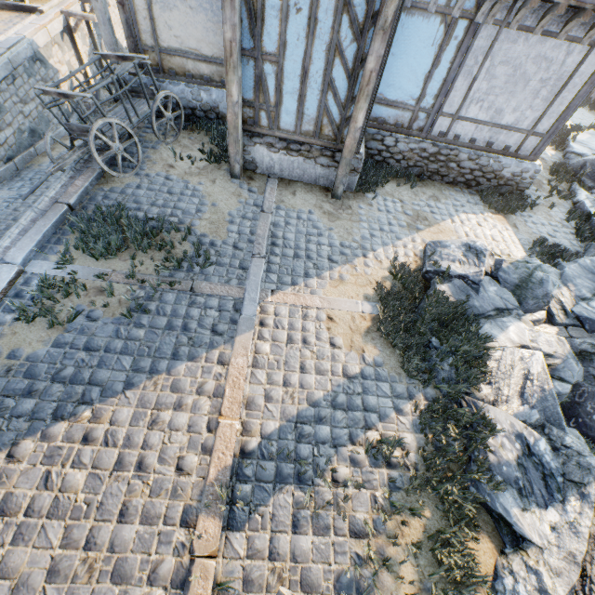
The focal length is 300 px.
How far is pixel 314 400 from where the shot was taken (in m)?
4.49

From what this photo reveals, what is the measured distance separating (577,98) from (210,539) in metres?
11.1

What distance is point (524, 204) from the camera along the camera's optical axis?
8.39m

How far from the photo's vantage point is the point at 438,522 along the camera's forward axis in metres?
3.79

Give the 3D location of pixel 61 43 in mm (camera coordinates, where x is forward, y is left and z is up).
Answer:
(13070, 10354, 11171)

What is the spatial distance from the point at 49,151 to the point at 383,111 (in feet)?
26.7

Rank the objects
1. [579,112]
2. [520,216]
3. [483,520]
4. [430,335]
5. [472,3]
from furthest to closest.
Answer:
[579,112]
[520,216]
[472,3]
[430,335]
[483,520]

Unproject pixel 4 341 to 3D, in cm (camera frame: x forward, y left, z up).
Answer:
(439, 433, -65)

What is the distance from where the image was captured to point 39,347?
4.41 m

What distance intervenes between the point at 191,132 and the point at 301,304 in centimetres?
661

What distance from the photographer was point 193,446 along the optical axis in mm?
3916

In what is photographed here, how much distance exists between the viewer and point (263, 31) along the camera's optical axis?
5609 millimetres

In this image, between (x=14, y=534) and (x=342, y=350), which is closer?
(x=14, y=534)

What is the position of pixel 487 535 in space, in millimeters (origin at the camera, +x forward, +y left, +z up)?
(3768, -2408, -3020)

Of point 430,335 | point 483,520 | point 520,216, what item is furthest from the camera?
point 520,216

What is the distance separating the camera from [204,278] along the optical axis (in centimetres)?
557

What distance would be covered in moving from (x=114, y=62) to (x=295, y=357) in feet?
31.2

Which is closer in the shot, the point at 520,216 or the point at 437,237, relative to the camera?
the point at 437,237

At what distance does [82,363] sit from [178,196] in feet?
13.6

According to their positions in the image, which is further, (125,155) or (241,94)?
(125,155)

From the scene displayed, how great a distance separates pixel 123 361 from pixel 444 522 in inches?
194

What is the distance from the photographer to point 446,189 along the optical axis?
8656mm

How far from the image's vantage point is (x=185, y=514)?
3.49 meters
